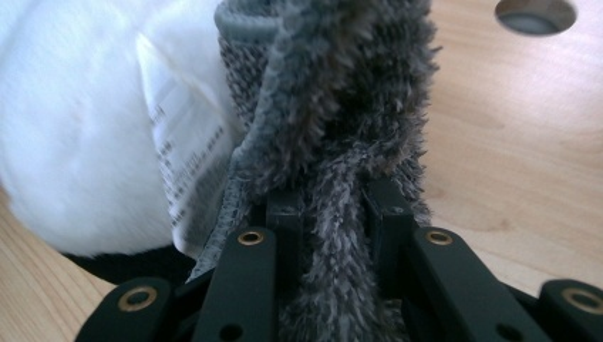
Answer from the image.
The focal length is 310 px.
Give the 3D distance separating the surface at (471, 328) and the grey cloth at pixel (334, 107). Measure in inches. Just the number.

2.3

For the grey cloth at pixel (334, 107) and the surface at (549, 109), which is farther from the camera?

surface at (549, 109)

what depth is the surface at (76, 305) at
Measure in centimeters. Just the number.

17.3

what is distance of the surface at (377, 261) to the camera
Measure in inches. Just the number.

3.0

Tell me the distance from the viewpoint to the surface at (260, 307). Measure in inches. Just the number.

2.0

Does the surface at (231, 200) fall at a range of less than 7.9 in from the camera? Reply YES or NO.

YES

